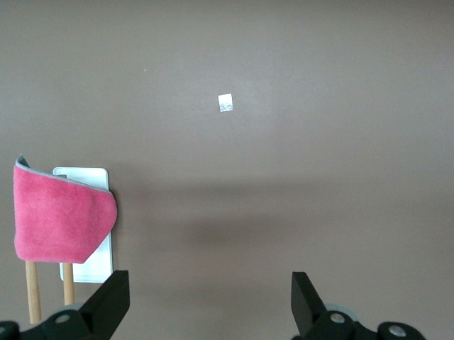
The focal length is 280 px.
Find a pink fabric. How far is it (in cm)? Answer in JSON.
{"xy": [65, 216], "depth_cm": 43.7}
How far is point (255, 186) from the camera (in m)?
0.54
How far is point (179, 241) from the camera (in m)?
0.56
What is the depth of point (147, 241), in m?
0.56
